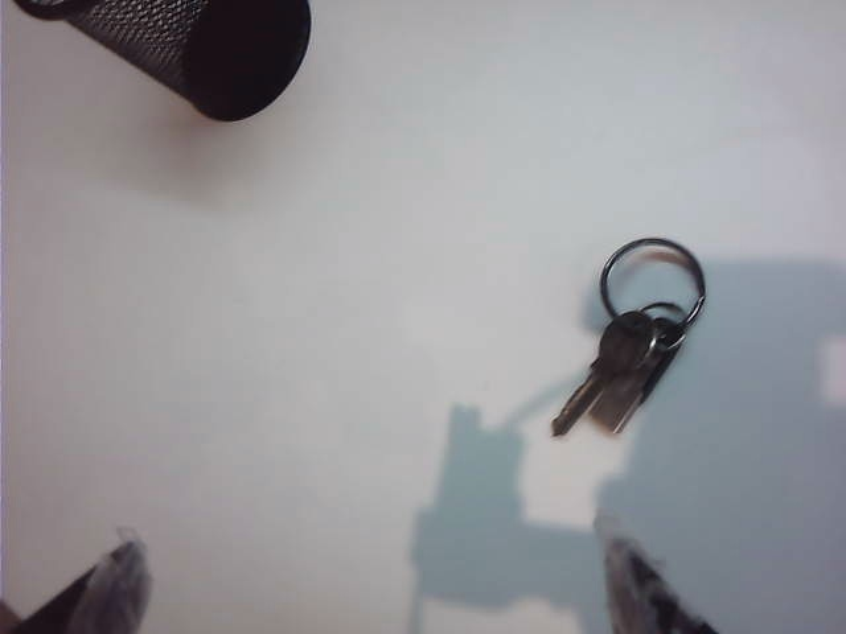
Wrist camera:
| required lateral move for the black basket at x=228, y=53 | left |
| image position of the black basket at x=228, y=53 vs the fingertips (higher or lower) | higher |
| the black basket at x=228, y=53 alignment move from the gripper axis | 9 cm left / 4 cm up |
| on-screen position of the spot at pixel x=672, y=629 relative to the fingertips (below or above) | below |
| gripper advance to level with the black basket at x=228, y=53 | 24 cm |
